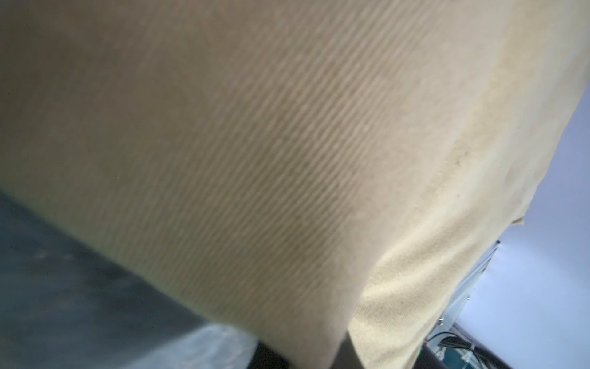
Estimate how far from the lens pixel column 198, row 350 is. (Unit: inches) 3 inches
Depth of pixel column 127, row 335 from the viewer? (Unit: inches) 3 inches
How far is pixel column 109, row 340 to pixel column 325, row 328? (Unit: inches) 3 inches
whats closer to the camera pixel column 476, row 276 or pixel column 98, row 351 pixel column 98, row 351
